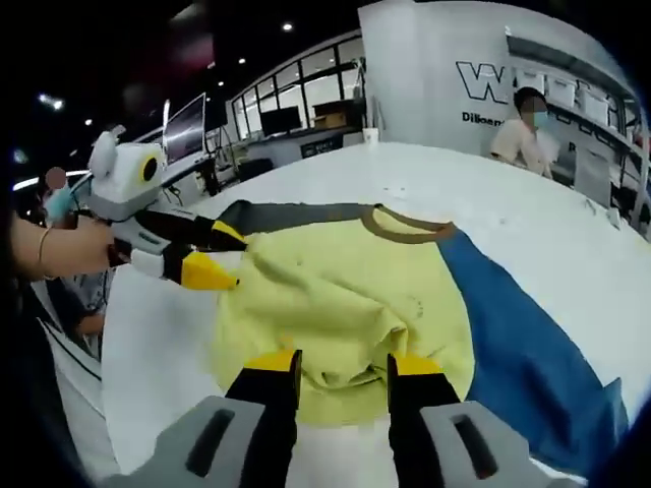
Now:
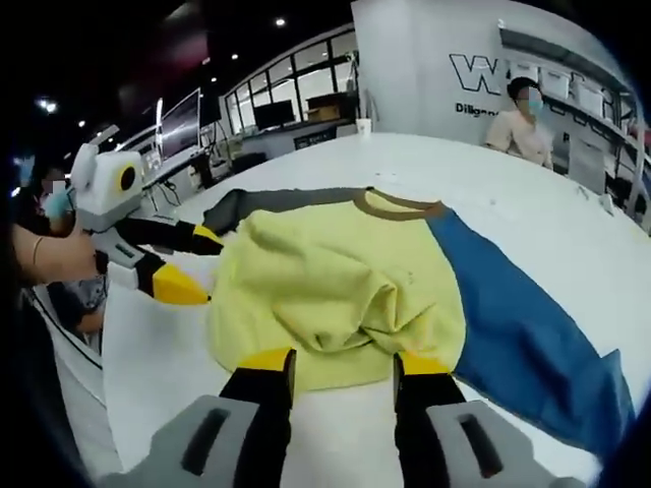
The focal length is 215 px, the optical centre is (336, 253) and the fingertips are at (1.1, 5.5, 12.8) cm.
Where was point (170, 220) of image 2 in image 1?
[189, 214]
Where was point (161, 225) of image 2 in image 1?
[179, 218]
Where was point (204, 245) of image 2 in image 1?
[223, 240]
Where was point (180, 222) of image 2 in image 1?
[199, 217]
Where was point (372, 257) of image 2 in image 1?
[381, 284]
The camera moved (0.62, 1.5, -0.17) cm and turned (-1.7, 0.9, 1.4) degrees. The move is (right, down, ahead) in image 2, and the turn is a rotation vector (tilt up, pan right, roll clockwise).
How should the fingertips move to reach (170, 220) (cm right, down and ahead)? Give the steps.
Same point in image 1: (189, 214)
Lens distortion: too large to triangulate
Depth ≈ 16.6 cm
Right of the camera ≈ -16.6 cm
Down from the camera ≈ -3.4 cm
Offset = (right, down, depth) − fingertips = (-16.6, -3.4, 16.6) − (1.1, 5.5, 12.8) = (-17.7, -8.9, 3.8) cm
Would the fingertips close on that exact spot? no
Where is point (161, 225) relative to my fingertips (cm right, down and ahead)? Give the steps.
Same point in image 1: (179, 218)
Lens distortion: too large to triangulate
Depth ≈ 15.5 cm
Right of the camera ≈ -16.8 cm
Down from the camera ≈ -2.8 cm
Offset = (right, down, depth) − fingertips = (-16.8, -2.8, 15.5) − (1.1, 5.5, 12.8) = (-17.9, -8.3, 2.7) cm
Would the fingertips close on that exact spot? no
